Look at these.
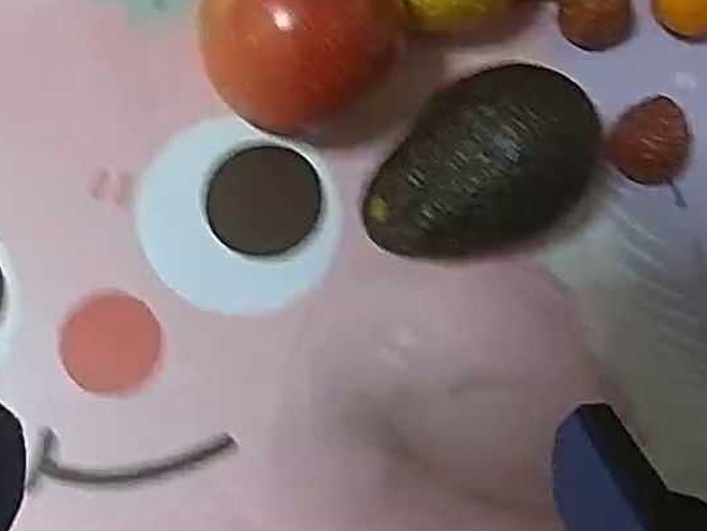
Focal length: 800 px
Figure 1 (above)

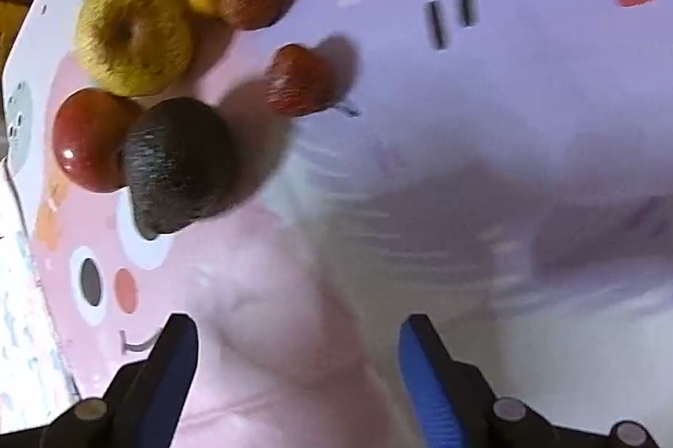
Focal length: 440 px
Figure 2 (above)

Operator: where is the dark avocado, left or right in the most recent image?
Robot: Left
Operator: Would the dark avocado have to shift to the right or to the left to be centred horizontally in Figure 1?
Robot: Left
